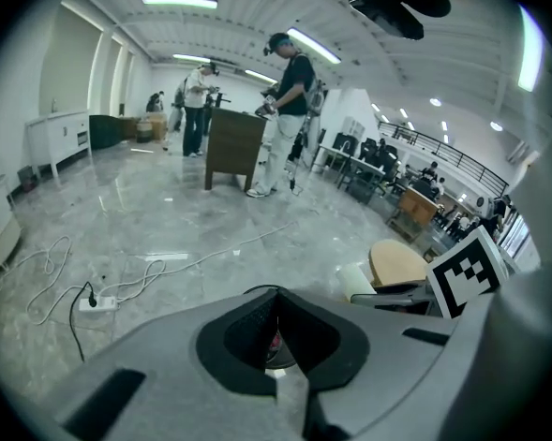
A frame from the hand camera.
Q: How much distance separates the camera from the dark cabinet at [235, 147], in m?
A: Maybe 1.139 meters.
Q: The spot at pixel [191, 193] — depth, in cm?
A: The camera is 116.1 centimeters from the spot at pixel [191, 193].
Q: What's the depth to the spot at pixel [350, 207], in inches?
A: Looks like 87.7 inches.
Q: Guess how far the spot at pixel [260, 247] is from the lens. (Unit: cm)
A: The spot at pixel [260, 247] sits about 90.3 centimeters away.
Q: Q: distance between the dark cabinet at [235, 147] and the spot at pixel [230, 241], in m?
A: 0.822 meters or so.
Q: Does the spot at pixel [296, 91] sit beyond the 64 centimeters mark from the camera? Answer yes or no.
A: yes
